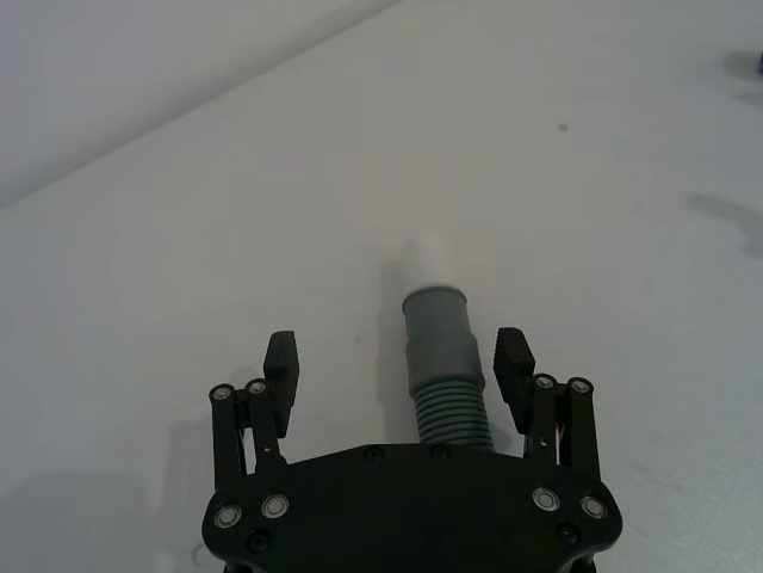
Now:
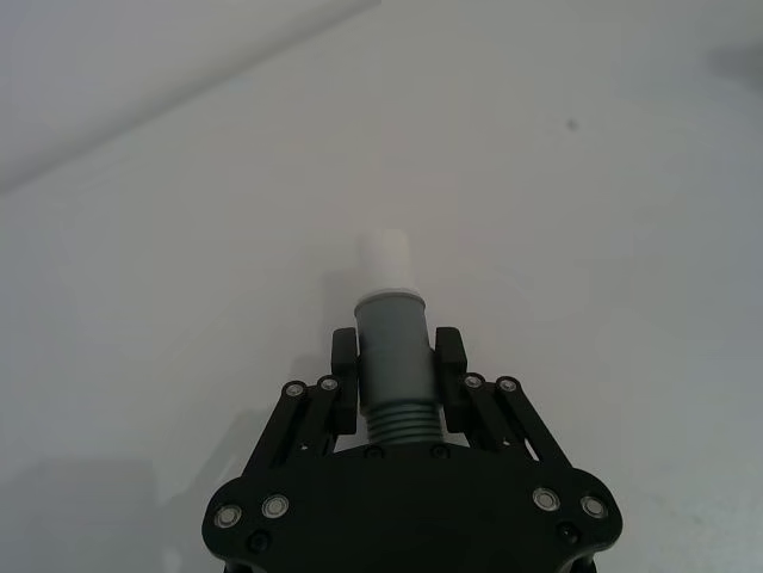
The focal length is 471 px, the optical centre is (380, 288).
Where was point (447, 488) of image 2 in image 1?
on the gripper
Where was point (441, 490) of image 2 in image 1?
on the gripper
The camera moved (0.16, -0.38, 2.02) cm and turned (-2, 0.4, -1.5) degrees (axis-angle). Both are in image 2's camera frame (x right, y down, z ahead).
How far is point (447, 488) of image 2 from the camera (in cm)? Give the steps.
Same point in image 1: it moves with the camera, so can't triangulate
Estimated depth ≈ 9.9 cm
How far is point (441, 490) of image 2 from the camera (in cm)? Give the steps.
Same point in image 1: it moves with the camera, so can't triangulate
Estimated depth ≈ 9.8 cm
